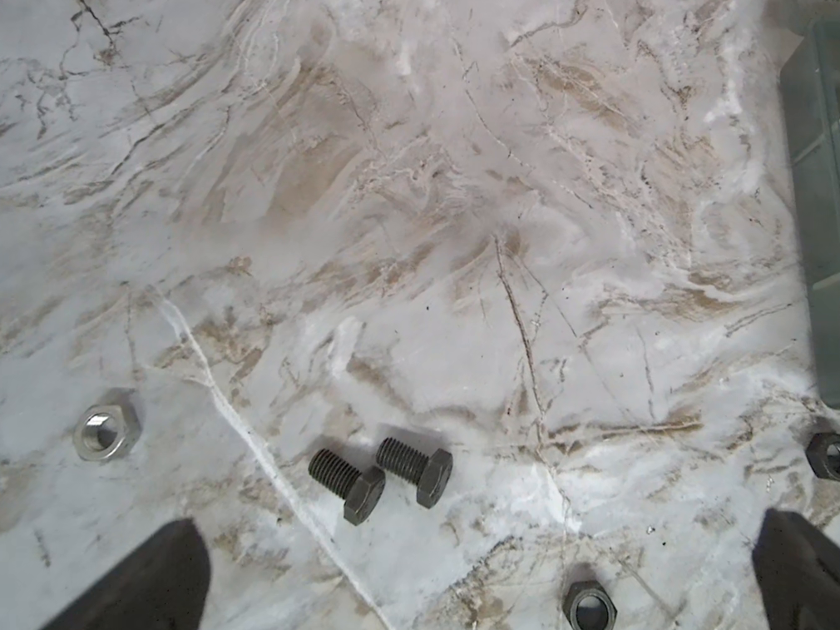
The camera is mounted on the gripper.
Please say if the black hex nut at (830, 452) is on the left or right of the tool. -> right
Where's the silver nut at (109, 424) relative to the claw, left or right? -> left
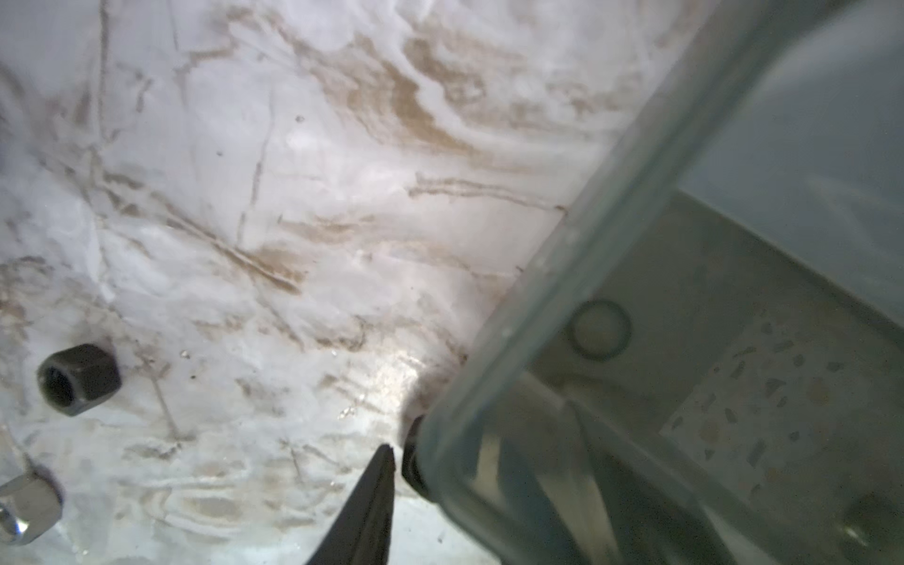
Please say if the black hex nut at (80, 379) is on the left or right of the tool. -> left
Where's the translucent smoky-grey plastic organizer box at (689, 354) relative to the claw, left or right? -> right
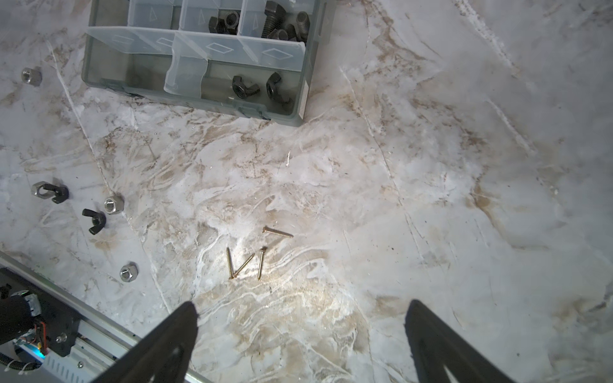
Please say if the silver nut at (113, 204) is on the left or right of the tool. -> left
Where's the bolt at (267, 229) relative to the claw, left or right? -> left
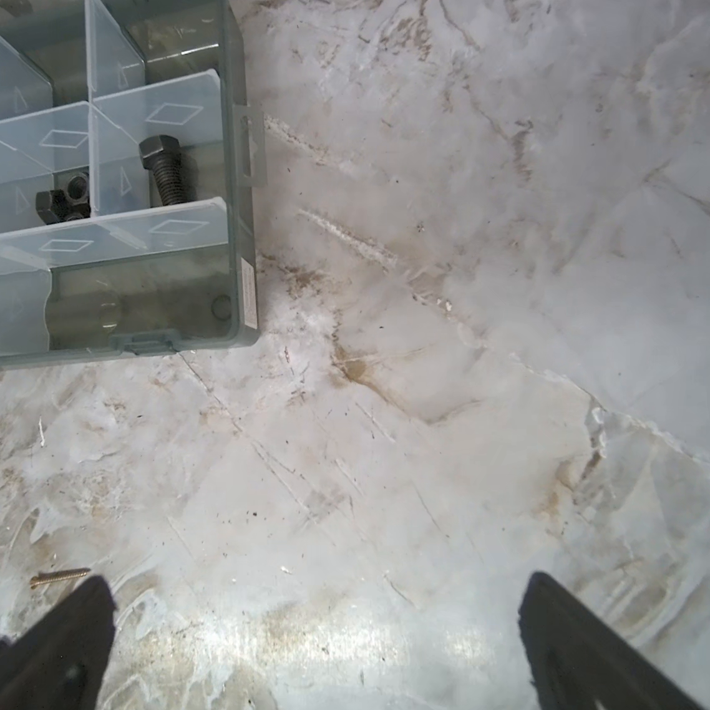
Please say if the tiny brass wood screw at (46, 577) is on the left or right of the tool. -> left
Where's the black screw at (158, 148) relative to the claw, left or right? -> left
